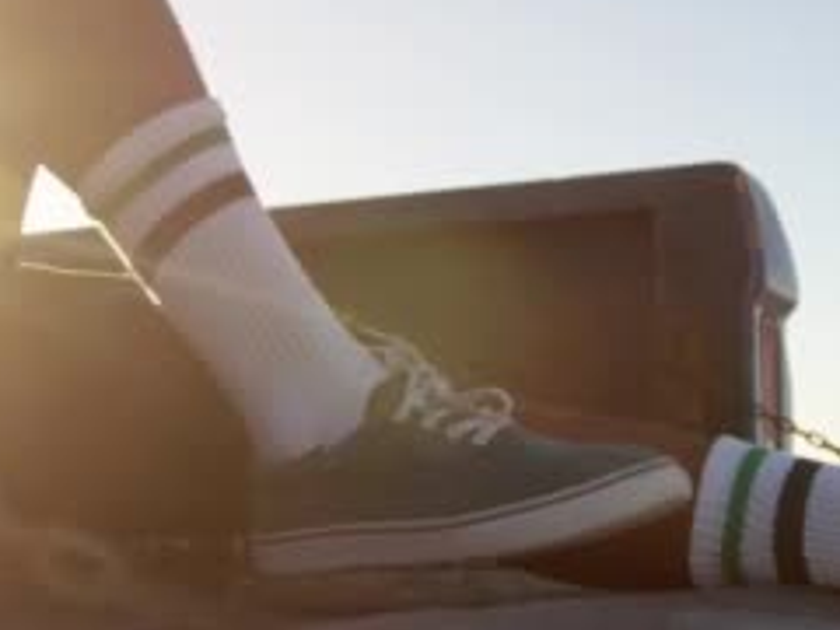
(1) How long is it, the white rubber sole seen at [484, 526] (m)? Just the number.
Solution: 0.27
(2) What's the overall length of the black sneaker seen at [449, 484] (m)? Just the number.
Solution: 0.27
